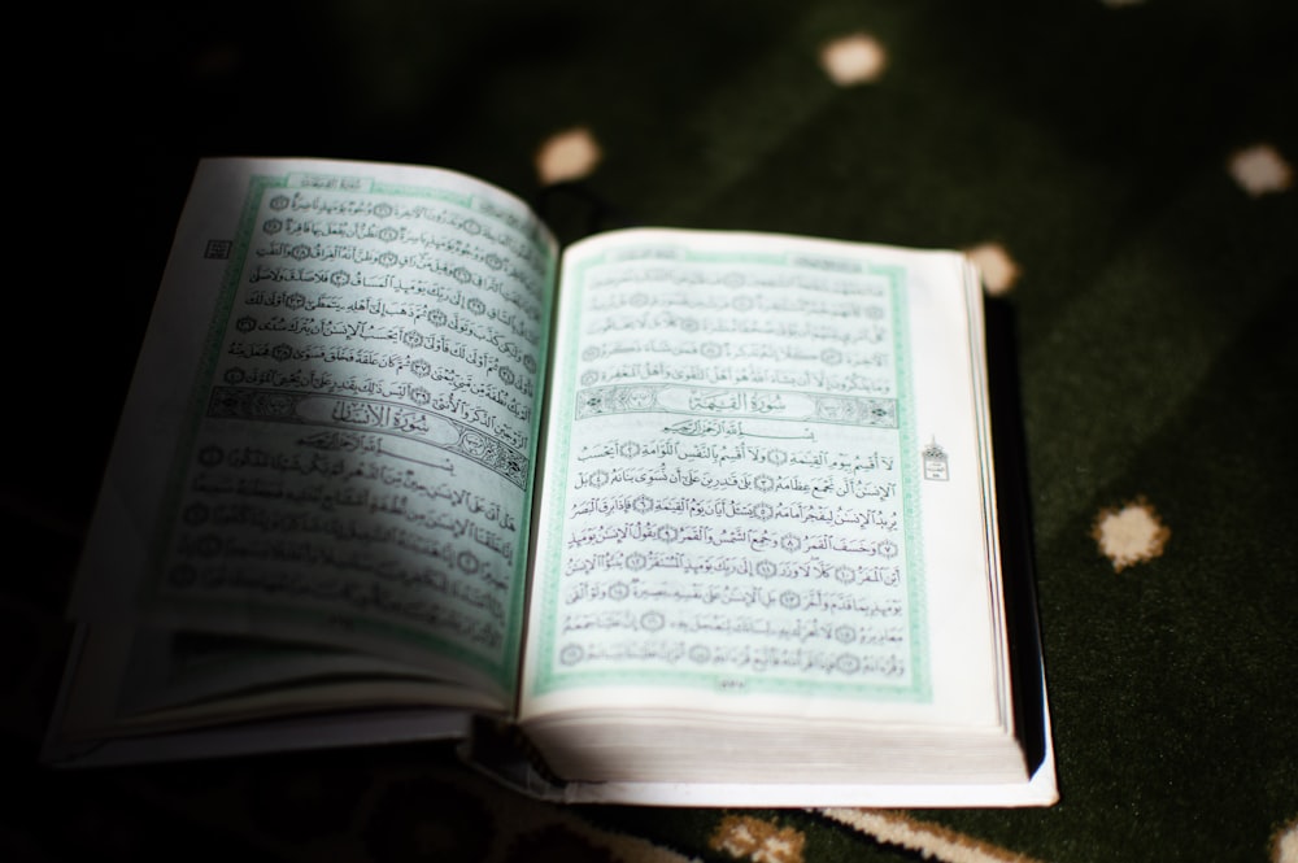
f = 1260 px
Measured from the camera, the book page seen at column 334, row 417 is 371 mm away.
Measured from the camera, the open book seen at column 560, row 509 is 381 mm away.
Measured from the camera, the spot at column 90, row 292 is 460 mm away.
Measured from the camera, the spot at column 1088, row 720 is 394 mm away.
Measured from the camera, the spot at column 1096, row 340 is 456 mm away.
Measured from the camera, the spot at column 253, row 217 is 402 mm away.
